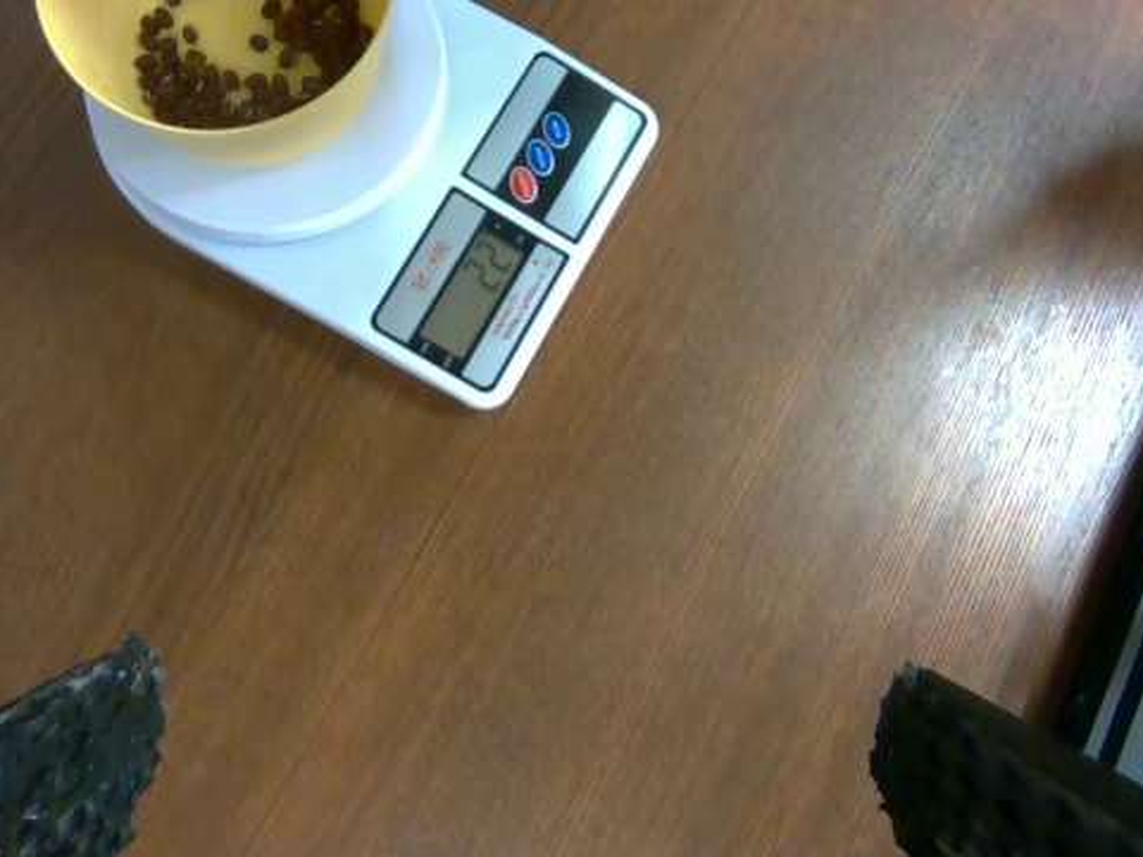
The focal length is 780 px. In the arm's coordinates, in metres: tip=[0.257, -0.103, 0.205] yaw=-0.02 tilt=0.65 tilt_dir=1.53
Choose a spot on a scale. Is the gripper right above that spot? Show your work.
Scale: at (422, 234)
Spot straight below the gripper: (519, 618)
Offset right in the image ~ -0.041 m
Offset up in the image ~ 0.151 m
Image right, in the arm's axes = (cos(yaw), sin(yaw)) = (cos(-0.02), sin(-0.02)) = (1.000, -0.020)
Image up, in the arm's axes = (-sin(yaw), cos(yaw)) = (0.020, 1.000)
Move = offset right * image right + offset up * image up = -0.041 * (1.000, -0.020) + 0.151 * (0.020, 1.000) = (-0.038, 0.152) m
New position = tip + move = (0.257, -0.103) + (-0.038, 0.152) = (0.219, 0.049) m
Length of the move = sqrt((-0.038)**2 + 0.152**2) = 0.157 m
Lined up (within 0.02 m)? 0.157 >= 0.02, so no
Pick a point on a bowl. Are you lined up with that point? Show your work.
Bowl: at (105, 55)
Spot straight below the gripper: (519, 618)
Offset right in the image ~ -0.150 m
Offset up in the image ~ 0.197 m
Image right, in the arm's axes = (cos(yaw), sin(yaw)) = (cos(-0.02), sin(-0.02)) = (1.000, -0.020)
Image up, in the arm's axes = (-sin(yaw), cos(yaw)) = (0.020, 1.000)
Move = offset right * image right + offset up * image up = -0.150 * (1.000, -0.020) + 0.197 * (0.020, 1.000) = (-0.146, 0.200) m
New position = tip + move = (0.257, -0.103) + (-0.146, 0.200) = (0.111, 0.097) m
Length of the move = sqrt((-0.146)**2 + 0.200**2) = 0.248 m
Lined up (within 0.02 m)? 0.248 >= 0.02, so no
